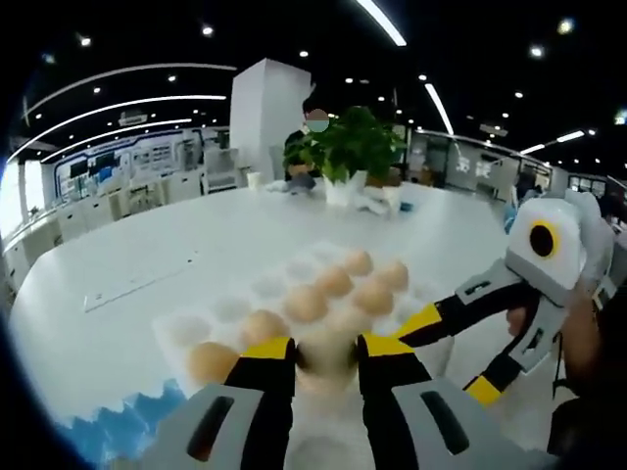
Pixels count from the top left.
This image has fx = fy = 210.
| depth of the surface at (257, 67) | 233.7 cm |
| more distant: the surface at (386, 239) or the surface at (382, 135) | the surface at (382, 135) |
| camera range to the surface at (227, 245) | 39.0 cm |
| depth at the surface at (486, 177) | 430.0 cm |
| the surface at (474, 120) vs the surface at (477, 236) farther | the surface at (474, 120) |
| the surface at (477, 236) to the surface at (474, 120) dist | 571.5 cm |
